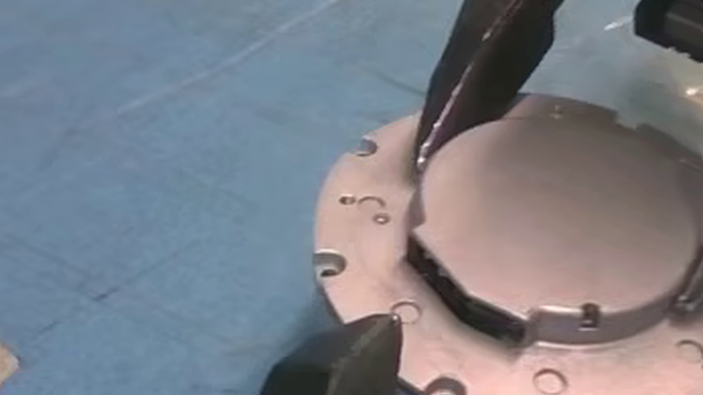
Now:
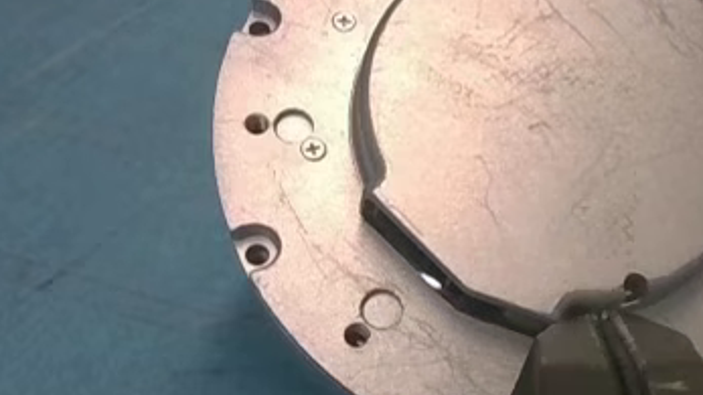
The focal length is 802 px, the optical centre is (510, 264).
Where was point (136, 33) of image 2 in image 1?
[202, 93]
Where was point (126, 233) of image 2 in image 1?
[172, 264]
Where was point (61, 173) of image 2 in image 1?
[125, 205]
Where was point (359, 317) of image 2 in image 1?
moved
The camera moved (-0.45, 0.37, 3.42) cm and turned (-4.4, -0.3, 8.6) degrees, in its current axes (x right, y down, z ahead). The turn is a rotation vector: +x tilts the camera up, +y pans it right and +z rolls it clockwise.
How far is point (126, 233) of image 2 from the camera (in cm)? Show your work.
Match in image 1: (172, 264)
Lens distortion: small
Without the rotation = (172, 264) rotated by (4.4, 0.3, -8.6) degrees = (176, 253)
Disparity in x = 176 - 126 = 50 px
Pixels from centre = 176 - 510 = -334 px
Depth = (focal length * move right - pixels from centre * move ahead) / disparity = (802 * (-0.45) - (-334) * 3.42) / 50 = (-360.9 - (-1142.28)) / 50 = 781.38 / 50 = 15.6 cm
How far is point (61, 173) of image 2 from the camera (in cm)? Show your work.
Match in image 1: (125, 205)
Lens distortion: small
Without the rotation = (125, 205) rotated by (4.4, 0.3, -8.6) degrees = (119, 201)
Disparity in x = 119 - 61 = 58 px
Pixels from centre = 119 - 510 = -391 px
Depth = (focal length * move right - pixels from centre * move ahead) / disparity = (802 * (-0.45) - (-391) * 3.42) / 58 = (-360.9 - (-1337.22)) / 58 = 976.32 / 58 = 16.8 cm
